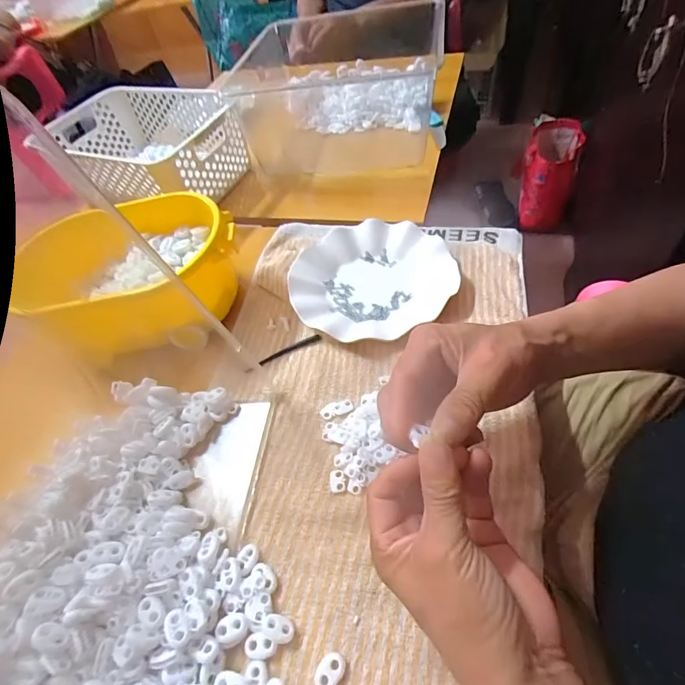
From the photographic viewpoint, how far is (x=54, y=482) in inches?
12.37

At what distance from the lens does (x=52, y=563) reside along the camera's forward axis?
28.7 centimetres

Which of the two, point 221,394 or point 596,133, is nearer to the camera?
point 221,394

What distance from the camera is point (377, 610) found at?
0.911 ft

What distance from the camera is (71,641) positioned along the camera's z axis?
258 millimetres

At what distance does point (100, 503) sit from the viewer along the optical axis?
12.53 inches

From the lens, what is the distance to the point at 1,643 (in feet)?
0.820

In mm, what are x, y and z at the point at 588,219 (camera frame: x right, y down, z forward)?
(726, -362, 1171)

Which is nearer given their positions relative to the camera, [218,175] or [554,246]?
[218,175]

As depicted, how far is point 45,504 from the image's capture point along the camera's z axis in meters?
0.304

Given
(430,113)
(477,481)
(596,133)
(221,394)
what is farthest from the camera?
(596,133)

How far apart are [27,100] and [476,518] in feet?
7.240

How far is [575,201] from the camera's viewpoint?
1.134m

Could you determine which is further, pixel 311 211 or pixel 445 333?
pixel 311 211

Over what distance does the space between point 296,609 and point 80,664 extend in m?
0.139

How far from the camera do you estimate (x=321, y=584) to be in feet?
0.957

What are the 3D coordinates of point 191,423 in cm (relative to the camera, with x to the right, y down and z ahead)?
(-14.0, 7.5, 36.9)

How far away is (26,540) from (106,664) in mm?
105

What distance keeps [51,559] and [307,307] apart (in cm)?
30.1

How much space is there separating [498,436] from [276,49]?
1101mm

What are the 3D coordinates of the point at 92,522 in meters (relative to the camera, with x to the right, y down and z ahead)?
(-0.196, 0.142, 0.313)

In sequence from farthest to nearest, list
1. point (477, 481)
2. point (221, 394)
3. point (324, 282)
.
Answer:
1. point (324, 282)
2. point (221, 394)
3. point (477, 481)

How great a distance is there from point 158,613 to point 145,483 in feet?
0.345
